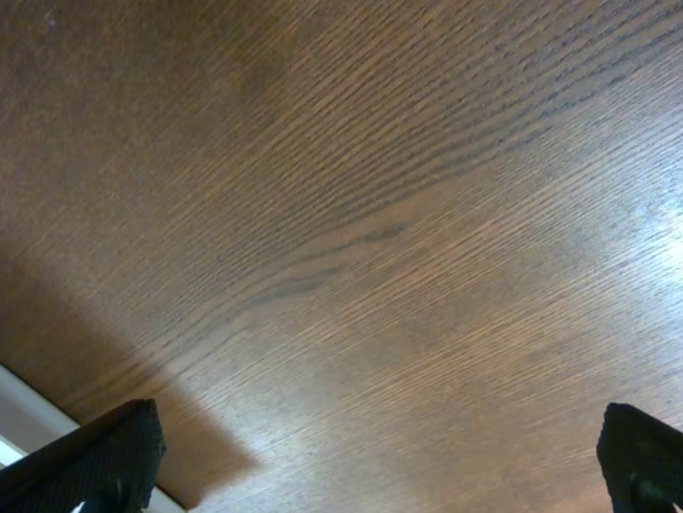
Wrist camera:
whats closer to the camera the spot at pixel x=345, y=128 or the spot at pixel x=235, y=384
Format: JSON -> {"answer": "spot at pixel x=345, y=128"}
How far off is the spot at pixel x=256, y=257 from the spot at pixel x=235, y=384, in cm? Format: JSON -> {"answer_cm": 9.1}
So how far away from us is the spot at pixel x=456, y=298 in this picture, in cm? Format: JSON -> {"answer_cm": 22.9}
